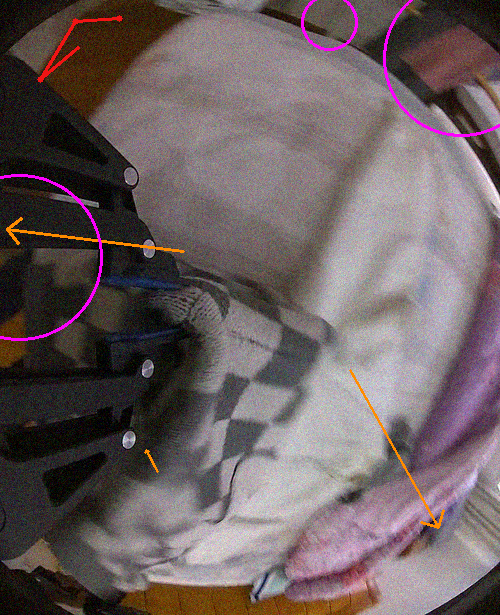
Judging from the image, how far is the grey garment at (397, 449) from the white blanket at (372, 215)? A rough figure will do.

about 482 millimeters

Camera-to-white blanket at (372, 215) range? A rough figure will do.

about 273 millimeters

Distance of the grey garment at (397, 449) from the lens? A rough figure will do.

about 379 millimeters

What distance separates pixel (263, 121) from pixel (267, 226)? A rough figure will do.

about 142 millimeters

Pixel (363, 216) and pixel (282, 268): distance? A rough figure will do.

about 134 millimeters

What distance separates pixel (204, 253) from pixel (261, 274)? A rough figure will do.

about 66 millimeters

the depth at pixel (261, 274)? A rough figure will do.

about 264 millimeters

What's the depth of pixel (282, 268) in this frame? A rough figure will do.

about 269 millimeters

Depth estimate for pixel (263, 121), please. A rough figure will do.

about 225 millimeters

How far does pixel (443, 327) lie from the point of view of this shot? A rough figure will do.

about 371 millimeters

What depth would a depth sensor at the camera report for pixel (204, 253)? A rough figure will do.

about 246 millimeters

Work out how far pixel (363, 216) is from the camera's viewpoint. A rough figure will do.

about 269 millimeters

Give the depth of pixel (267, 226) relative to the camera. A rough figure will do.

about 255 millimeters

